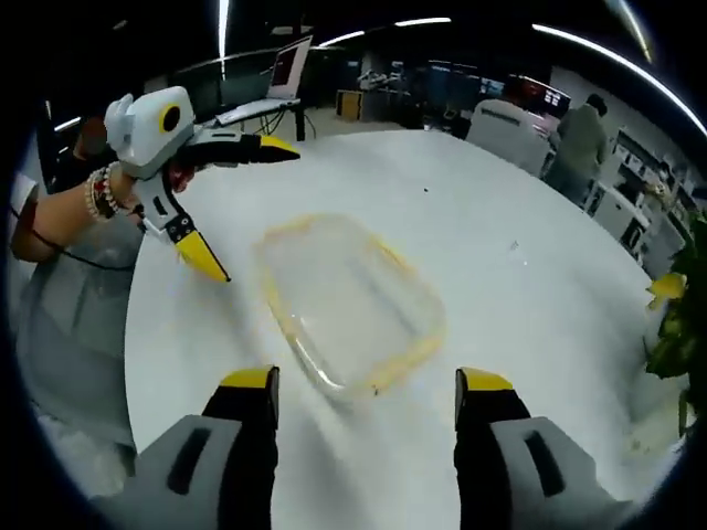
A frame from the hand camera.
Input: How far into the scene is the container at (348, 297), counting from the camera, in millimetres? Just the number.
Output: 260
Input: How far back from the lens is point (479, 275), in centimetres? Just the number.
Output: 29.1
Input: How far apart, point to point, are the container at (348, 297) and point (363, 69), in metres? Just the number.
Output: 5.852
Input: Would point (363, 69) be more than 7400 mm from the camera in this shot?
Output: No
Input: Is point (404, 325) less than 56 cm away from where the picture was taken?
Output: Yes
